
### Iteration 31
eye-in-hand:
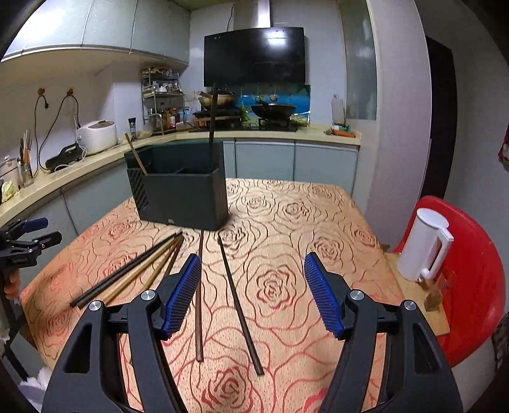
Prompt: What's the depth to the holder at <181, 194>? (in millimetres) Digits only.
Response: 341

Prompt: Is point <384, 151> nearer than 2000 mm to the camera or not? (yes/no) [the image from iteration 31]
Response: Yes.


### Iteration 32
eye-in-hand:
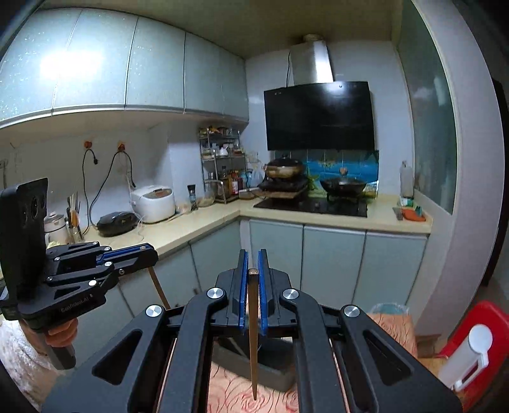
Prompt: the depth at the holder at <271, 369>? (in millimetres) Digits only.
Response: 251

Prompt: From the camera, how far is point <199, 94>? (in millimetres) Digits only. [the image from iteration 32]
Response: 1142

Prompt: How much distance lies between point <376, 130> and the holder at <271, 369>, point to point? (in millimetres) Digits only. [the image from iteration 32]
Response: 1537

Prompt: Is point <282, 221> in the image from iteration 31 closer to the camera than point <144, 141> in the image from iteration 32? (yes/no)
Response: Yes.

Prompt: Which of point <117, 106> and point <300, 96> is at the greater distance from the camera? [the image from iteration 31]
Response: point <300, 96>

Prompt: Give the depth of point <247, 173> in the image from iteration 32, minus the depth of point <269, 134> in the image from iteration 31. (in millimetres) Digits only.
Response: 619

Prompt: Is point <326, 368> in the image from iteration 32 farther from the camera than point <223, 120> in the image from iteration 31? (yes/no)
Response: No.

